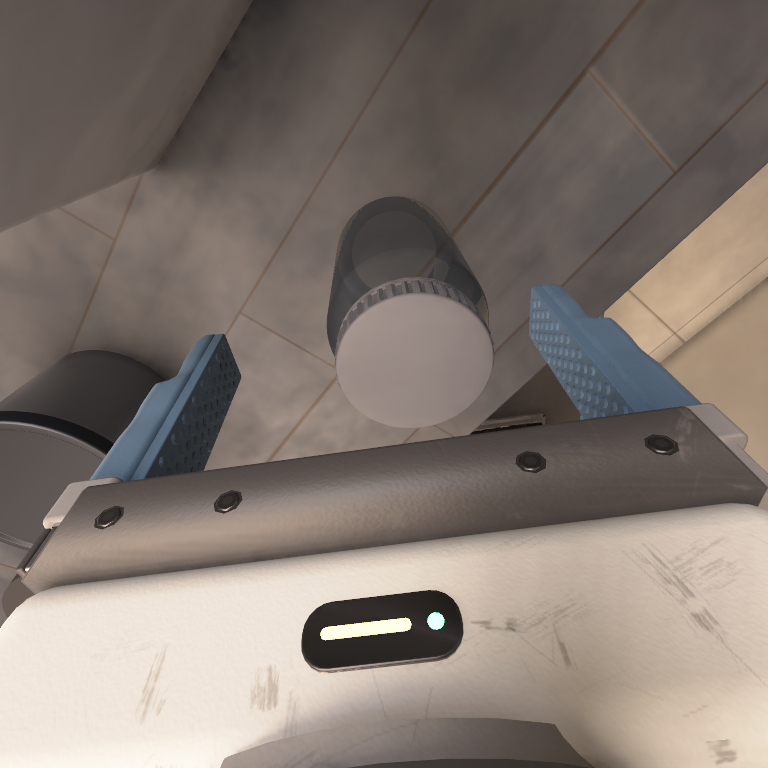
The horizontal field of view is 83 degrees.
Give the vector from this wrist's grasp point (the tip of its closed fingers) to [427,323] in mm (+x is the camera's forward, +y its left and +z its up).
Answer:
(-10, -17, 2)

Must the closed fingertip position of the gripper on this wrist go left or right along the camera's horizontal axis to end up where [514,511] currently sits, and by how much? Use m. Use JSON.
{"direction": "right", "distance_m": 0.021}

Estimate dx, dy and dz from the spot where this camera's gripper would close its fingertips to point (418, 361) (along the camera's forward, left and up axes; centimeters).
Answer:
(-0.2, -1.4, -1.0)

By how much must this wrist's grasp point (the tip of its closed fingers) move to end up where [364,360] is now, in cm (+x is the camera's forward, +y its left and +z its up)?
(-0.3, 0.5, -1.0)

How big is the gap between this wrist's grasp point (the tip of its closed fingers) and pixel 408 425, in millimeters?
41

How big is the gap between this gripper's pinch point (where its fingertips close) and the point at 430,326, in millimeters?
21

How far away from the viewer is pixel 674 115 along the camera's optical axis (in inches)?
9.18

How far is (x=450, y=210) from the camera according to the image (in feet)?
0.840

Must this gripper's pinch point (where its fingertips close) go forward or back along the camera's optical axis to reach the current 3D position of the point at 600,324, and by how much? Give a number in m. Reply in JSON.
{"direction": "back", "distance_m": 0.037}

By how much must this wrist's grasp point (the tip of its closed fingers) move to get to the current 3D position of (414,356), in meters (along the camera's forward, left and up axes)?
(-0.003, -0.013, -0.009)

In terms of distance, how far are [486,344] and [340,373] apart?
5.4 centimetres

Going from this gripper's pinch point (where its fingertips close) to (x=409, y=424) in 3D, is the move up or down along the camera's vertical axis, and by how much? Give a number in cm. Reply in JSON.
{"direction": "down", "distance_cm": 3.5}

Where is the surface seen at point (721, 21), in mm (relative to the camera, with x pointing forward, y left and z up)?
(211, -163, 175)

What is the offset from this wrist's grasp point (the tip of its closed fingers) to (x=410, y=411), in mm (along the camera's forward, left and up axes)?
(11, -12, -30)

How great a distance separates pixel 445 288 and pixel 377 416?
5.6 cm

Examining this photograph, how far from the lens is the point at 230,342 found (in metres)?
0.299

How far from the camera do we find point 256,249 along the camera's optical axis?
10.40 inches

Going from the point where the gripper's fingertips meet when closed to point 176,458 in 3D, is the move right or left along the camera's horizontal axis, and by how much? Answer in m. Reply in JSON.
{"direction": "left", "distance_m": 0.053}

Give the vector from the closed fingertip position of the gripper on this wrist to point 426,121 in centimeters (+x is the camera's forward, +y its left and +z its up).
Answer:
(6.7, -2.4, 11.9)

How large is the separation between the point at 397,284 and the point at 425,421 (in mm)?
57
